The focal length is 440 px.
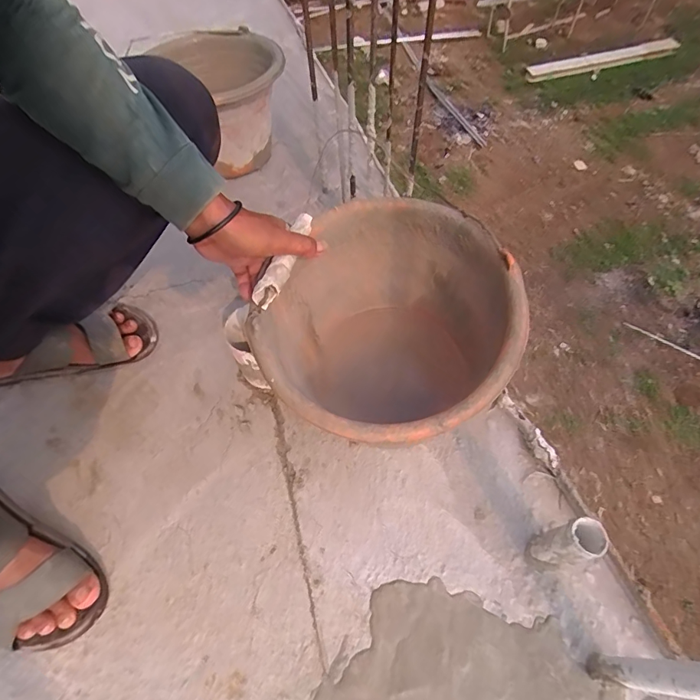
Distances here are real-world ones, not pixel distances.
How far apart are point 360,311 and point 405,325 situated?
7.2cm

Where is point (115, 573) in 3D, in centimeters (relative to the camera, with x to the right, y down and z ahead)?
(-26.7, 25.4, 50.5)

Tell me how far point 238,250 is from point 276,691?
0.437m

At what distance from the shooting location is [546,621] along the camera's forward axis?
1.488 feet

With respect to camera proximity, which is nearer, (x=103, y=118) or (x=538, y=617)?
(x=103, y=118)

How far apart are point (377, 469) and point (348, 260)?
0.860 feet

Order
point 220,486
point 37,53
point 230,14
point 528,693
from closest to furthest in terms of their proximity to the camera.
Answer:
1. point 37,53
2. point 528,693
3. point 220,486
4. point 230,14

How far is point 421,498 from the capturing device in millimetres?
533

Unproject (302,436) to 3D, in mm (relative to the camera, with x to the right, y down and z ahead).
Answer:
(-62, 114, 588)

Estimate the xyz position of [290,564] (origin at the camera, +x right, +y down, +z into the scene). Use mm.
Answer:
(-67, 243, 503)

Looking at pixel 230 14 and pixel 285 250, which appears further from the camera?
pixel 230 14

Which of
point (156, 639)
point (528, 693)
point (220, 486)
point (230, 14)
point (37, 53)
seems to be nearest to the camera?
point (37, 53)

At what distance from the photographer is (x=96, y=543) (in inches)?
20.57

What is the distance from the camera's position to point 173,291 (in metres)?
0.699

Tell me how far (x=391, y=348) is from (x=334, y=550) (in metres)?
0.284

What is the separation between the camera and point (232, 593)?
0.491 meters

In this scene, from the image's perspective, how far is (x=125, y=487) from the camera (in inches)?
21.71

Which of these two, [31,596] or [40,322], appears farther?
[40,322]

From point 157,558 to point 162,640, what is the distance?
83 millimetres

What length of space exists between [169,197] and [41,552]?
1.285 ft

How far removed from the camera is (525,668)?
0.435 meters

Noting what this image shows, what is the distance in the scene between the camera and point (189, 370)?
0.643m

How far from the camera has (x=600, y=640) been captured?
441 millimetres
